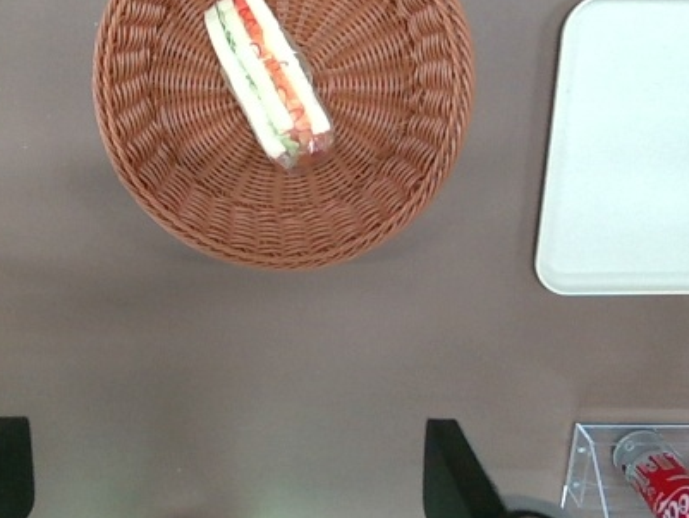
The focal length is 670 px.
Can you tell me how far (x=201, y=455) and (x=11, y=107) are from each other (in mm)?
383

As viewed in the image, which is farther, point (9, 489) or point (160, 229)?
point (160, 229)

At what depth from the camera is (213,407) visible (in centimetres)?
66.2

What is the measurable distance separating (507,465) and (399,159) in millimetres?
351

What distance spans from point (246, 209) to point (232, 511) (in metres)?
0.338

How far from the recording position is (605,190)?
2.003ft

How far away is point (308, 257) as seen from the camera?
556 millimetres

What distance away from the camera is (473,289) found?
63.7 cm

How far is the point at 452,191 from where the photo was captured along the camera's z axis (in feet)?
1.968

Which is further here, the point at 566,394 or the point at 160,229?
the point at 566,394

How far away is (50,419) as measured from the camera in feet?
2.140

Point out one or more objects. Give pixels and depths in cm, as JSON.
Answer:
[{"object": "triangular white-bread sandwich", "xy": [270, 74], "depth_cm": 45.5}, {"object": "round reddish-brown wicker basket", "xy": [401, 162], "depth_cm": 55.9}]

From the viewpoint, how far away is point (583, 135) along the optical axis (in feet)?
1.934

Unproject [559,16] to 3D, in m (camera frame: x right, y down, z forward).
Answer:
(0.176, -0.200, 0.552)

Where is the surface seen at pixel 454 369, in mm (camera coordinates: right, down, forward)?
(105, 105, 667)

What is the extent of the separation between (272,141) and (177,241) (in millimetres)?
194

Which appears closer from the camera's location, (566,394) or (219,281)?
(219,281)

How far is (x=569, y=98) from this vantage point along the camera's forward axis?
57.6 cm
